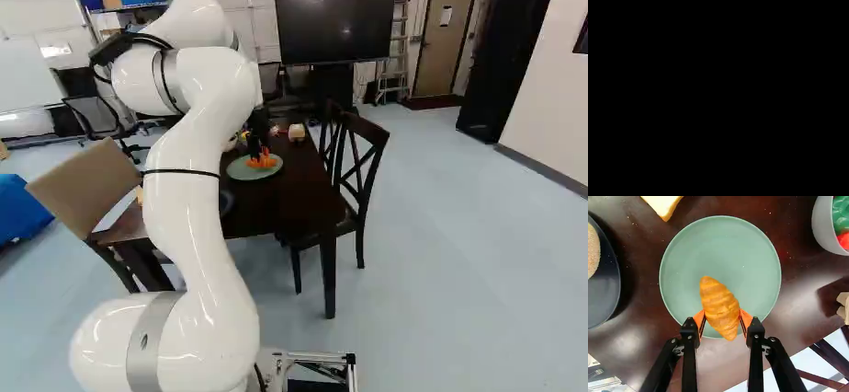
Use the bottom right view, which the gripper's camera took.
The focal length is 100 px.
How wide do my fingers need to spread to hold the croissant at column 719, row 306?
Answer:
2.4 inches.
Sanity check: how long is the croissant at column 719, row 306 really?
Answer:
5.0 inches.
